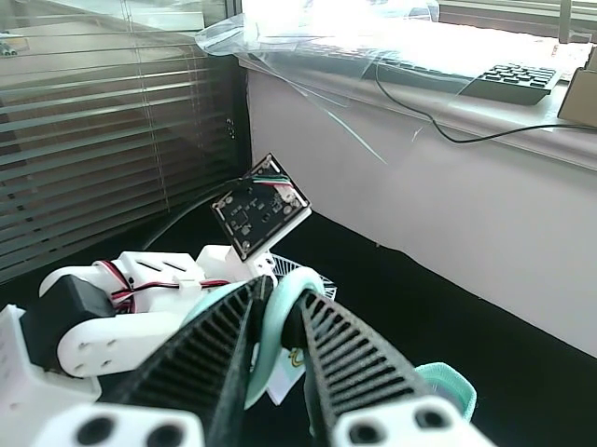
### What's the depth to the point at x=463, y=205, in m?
0.563m

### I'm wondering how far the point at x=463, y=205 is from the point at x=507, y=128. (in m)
0.129m

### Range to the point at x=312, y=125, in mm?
713mm

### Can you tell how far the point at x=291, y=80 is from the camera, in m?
0.651m

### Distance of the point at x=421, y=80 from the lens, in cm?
53.7cm

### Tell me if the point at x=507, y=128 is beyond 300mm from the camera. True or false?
true

